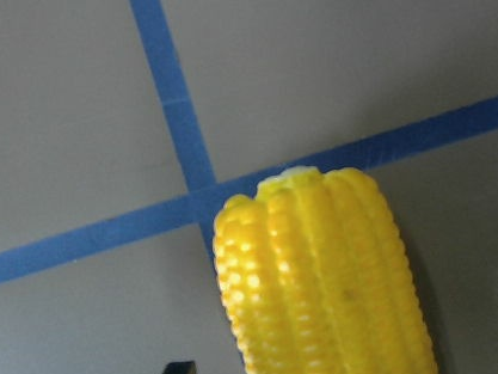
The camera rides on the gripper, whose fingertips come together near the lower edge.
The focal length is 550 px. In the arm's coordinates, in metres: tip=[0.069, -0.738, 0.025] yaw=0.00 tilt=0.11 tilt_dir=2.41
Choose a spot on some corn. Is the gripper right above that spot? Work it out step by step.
Corn: at (321, 304)
Going straight down, the gripper lands at: (361, 372)
Gap right in the image ≈ -0.009 m
Gap up in the image ≈ 0.027 m
Image right, in the arm's axes = (cos(yaw), sin(yaw)) = (cos(0.00), sin(0.00)) = (1.000, 0.000)
Image up, in the arm's axes = (-sin(yaw), cos(yaw)) = (0.000, 1.000)
Move = gap right × image right + gap up × image up = -0.009 × (1.000, 0.000) + 0.027 × (0.000, 1.000) = (-0.009, 0.027) m
Goal = tip + move = (0.069, -0.738) + (-0.009, 0.027) = (0.060, -0.711) m
Distance to move = √((-0.009)² + 0.027²) = 0.028 m
Lined up (within 0.02 m)? 0.028 ≥ 0.02, so no
